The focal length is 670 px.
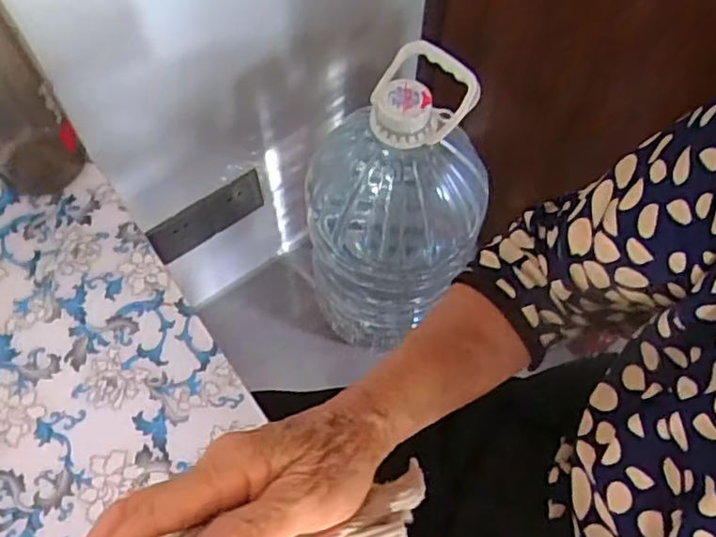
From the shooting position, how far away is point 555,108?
1095 millimetres

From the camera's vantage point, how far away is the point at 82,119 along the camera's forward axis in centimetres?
68.0

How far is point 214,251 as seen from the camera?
39.30 inches

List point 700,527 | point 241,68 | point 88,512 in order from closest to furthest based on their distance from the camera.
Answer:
point 700,527 → point 88,512 → point 241,68

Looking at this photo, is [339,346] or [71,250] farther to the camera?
[339,346]

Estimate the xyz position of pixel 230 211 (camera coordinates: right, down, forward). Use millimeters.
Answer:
(-179, -80, 943)

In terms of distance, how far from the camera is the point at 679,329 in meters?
0.310

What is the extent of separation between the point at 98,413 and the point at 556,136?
905mm

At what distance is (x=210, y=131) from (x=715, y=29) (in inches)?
33.09

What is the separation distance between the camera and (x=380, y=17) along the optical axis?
849 mm

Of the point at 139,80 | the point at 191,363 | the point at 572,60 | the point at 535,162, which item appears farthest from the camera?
the point at 535,162

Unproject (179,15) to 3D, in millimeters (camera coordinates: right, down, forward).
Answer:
(-172, -243, 645)

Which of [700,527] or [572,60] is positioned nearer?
[700,527]

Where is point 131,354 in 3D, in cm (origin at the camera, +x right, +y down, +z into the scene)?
(-16.6, 6.3, 49.1)

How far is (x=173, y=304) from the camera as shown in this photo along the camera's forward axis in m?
0.511

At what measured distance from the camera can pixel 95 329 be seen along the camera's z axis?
499 mm

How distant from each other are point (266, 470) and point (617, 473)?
17.5cm

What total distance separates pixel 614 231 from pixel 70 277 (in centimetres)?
39.7

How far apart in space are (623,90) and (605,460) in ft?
3.028

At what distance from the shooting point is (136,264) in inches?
20.74

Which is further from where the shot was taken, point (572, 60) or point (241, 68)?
point (572, 60)

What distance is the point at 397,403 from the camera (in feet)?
1.064

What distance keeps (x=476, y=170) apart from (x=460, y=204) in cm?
4.4
